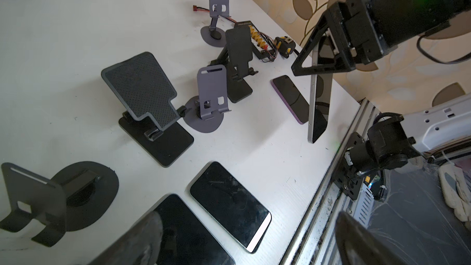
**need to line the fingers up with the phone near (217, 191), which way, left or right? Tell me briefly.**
Hmm, left.

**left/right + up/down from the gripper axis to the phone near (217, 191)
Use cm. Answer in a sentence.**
The gripper should go 5.2 centimetres to the left and 14.8 centimetres down.

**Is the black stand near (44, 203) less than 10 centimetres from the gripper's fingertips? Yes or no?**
No.

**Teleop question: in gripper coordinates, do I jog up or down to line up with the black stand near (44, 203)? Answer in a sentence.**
Go down.

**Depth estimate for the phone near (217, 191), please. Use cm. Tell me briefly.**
Looks like 30.2 centimetres.

